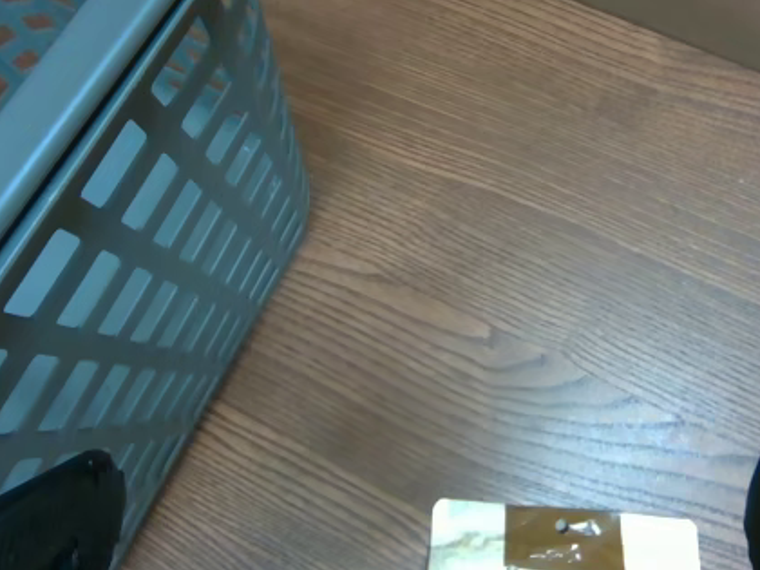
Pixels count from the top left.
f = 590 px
Along the approach axis only, how far from the fingertips to the grey basket at pixel (69, 285) in inches? -> The gripper's remaining advance to be level with the grey basket at pixel (69, 285) is 3.0 inches.
What left-right shift would put the TCP in line with the grey basket at pixel (69, 285) in inches? -> Relative to the jaws, the side-to-side position of the grey basket at pixel (69, 285) is 4.0 inches to the left.
